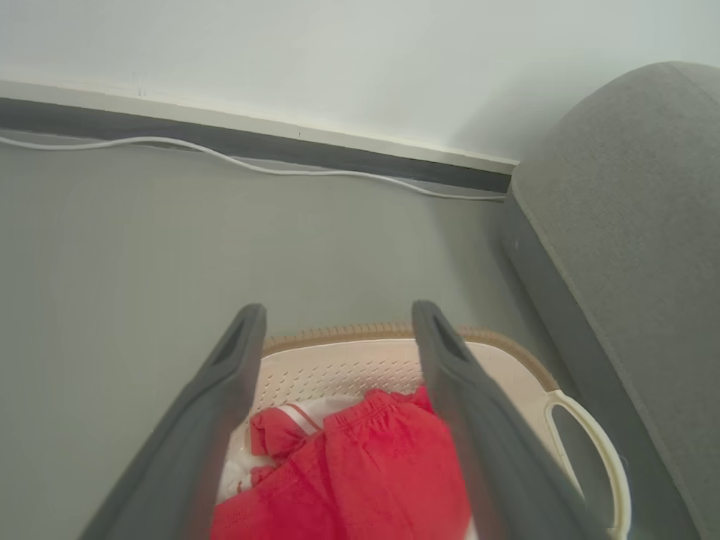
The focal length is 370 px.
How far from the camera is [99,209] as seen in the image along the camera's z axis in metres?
0.422

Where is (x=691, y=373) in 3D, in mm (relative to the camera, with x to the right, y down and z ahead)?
(316, 98, 338)

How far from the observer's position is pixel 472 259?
0.612 m

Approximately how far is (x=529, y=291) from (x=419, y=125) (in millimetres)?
311

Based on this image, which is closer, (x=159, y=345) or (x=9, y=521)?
(x=9, y=521)

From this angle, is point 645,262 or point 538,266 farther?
point 538,266

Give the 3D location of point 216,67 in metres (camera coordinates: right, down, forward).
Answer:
(-0.178, -0.252, 0.451)

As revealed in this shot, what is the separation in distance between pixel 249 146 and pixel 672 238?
530 mm

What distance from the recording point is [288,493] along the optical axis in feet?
0.895

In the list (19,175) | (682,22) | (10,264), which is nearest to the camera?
(10,264)

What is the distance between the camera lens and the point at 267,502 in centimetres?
26.7

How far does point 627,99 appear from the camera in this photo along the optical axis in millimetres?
422

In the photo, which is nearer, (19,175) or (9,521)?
(9,521)

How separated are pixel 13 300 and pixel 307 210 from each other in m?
0.357

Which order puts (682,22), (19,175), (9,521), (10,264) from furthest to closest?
(682,22)
(19,175)
(10,264)
(9,521)

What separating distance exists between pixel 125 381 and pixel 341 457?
0.723 ft

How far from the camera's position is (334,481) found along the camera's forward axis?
0.879 ft

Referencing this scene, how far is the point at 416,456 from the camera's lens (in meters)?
0.283

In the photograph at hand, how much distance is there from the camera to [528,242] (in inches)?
21.05

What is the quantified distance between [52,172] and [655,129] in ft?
2.272

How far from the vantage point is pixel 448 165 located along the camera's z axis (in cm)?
66.9

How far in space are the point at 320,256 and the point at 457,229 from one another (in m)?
0.271

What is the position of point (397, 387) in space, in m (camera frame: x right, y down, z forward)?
(0.040, 0.120, 0.370)
